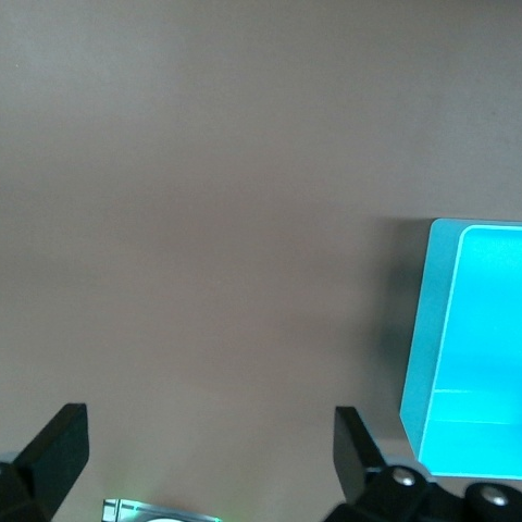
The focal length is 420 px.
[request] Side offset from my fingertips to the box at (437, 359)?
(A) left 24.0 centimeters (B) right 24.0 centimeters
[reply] (B) right 24.0 centimeters
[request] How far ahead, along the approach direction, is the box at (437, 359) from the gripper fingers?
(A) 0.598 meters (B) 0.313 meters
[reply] (B) 0.313 meters
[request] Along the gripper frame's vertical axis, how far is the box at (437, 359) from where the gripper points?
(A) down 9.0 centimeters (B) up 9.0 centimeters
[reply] (A) down 9.0 centimeters
